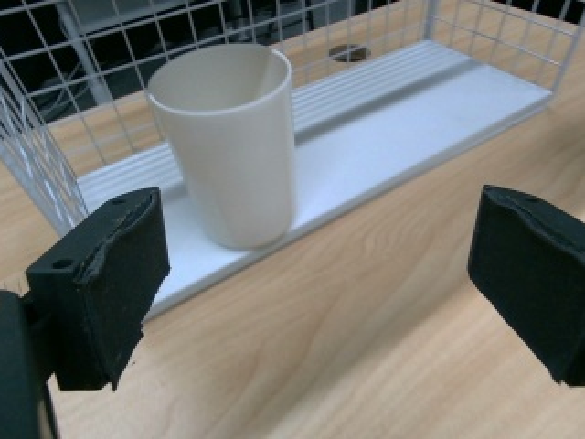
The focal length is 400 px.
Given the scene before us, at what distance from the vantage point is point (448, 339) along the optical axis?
0.22 metres

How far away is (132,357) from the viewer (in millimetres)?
223

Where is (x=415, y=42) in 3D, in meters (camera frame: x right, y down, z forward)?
(0.137, -0.197, 0.440)

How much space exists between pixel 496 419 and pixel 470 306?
0.06 metres

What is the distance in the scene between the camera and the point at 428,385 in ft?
0.67

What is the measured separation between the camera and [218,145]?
191mm

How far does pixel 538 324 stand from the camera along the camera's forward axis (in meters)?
0.08

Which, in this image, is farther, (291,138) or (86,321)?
(291,138)

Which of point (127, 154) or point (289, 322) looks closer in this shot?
point (289, 322)

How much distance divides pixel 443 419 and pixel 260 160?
0.16 m

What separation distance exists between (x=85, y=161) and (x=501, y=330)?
0.35 metres

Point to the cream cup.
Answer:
(231, 145)

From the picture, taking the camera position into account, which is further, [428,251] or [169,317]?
[428,251]

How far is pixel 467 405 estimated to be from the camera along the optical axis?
0.20 meters

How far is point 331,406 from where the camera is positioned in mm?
200

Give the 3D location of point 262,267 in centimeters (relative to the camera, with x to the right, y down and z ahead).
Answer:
(-2.0, 3.2, 26.1)

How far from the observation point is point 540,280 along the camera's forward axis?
0.08 meters
